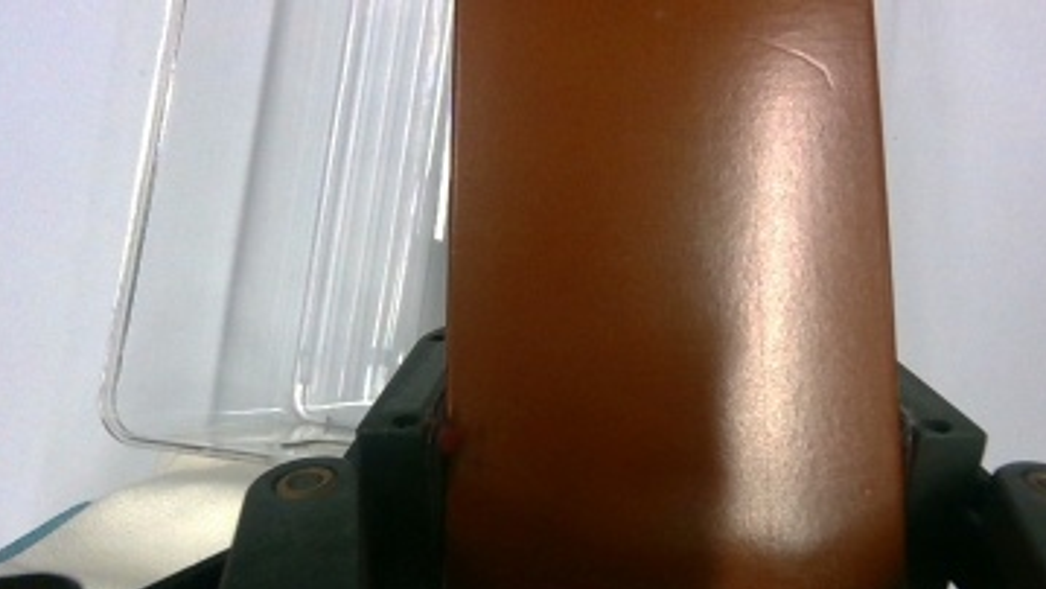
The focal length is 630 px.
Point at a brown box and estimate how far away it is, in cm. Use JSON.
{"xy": [671, 293], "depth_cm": 7.9}
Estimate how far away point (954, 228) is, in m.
0.20
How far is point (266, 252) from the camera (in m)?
0.23
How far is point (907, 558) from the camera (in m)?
0.08
